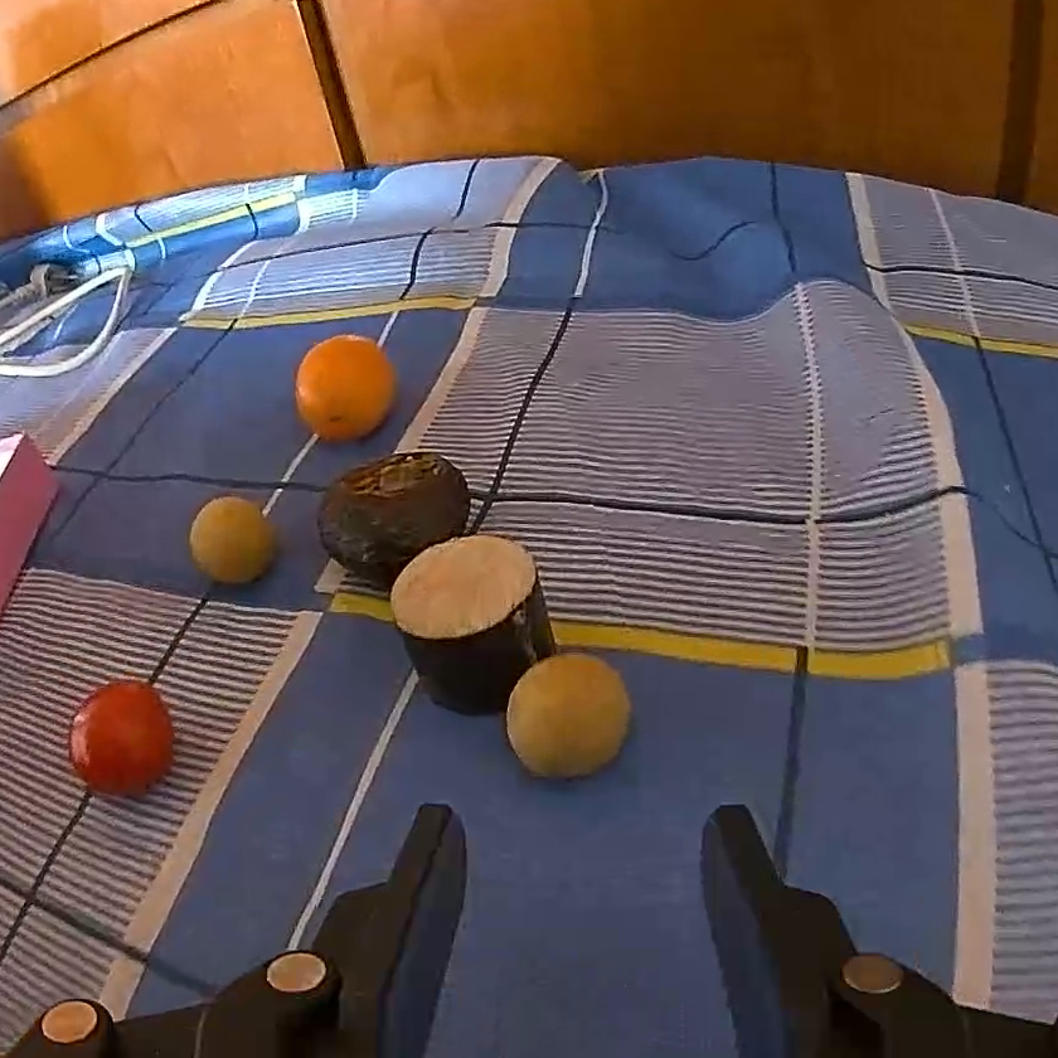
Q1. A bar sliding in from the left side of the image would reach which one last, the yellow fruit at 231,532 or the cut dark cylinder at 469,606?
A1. The cut dark cylinder

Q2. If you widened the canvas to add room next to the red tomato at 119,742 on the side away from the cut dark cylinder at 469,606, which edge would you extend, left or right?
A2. Left

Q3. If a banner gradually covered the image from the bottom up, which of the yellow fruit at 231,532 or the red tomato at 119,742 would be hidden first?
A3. The red tomato

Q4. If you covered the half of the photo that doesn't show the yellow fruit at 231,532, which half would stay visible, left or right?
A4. Left

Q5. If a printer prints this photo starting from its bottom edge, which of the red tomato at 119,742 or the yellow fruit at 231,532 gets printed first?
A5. The red tomato

